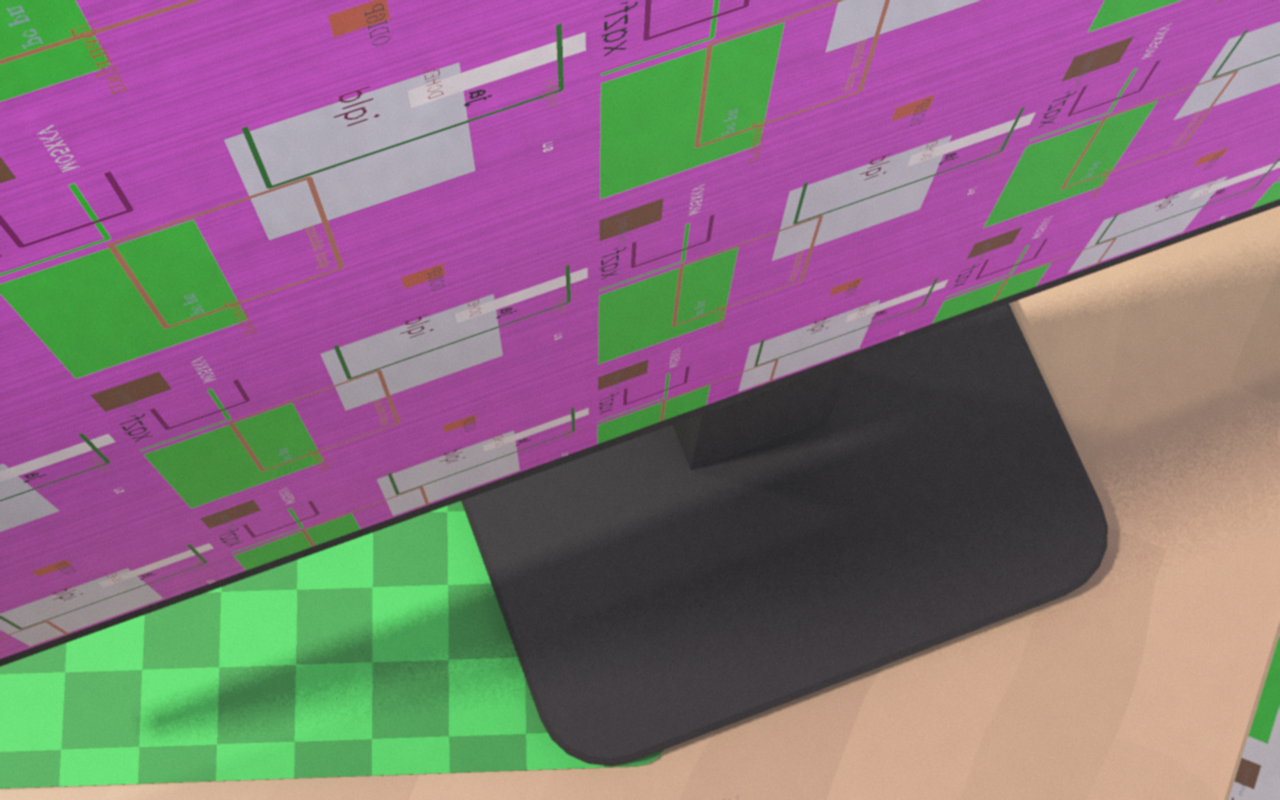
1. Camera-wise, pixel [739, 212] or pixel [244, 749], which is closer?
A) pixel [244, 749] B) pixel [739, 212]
B
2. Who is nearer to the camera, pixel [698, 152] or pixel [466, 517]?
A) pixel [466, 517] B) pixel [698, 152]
B
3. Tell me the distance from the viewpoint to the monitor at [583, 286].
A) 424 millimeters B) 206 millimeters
A
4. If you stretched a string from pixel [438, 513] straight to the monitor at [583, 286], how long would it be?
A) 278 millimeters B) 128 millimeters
A
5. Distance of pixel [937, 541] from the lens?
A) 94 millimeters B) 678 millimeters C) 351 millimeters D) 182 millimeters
B
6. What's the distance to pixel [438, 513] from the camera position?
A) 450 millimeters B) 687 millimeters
B
